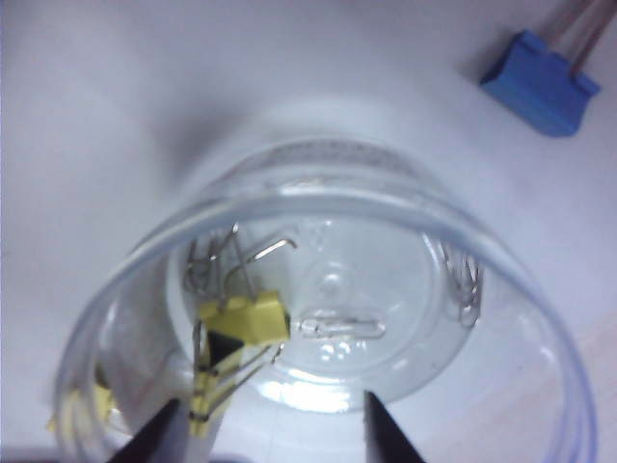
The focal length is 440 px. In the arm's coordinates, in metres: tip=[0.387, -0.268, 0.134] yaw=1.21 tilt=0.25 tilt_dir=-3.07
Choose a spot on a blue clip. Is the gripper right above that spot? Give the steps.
Blue clip: at (530, 79)
Going straight down, the gripper lands at: (305, 307)
Gap right in the image ~ 0.057 m
Gap up in the image ~ 0.071 m
Image right, in the arm's axes = (cos(yaw), sin(yaw)) = (cos(1.21), sin(1.21)) = (0.353, 0.936)
Image up, in the arm's axes = (-sin(yaw), cos(yaw)) = (-0.936, 0.353)
Move = gap right * image right + gap up * image up = 0.057 * (0.353, 0.936) + 0.071 * (-0.936, 0.353) = (-0.046, 0.078) m
Target = tip + move = (0.387, -0.268) + (-0.046, 0.078) = (0.341, -0.190) m
Length of the move = sqrt((-0.046)**2 + 0.078**2) = 0.091 m
Lined up (within 0.02 m)? 0.091 >= 0.02, so no
